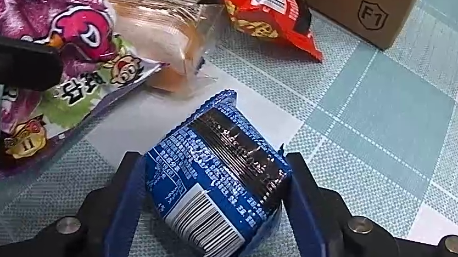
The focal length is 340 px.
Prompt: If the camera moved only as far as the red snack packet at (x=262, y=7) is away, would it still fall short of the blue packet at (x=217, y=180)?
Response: No

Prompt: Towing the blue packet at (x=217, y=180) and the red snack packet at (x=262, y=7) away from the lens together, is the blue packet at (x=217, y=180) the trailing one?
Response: Yes

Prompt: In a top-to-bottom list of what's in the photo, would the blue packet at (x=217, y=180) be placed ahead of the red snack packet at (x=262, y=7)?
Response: No

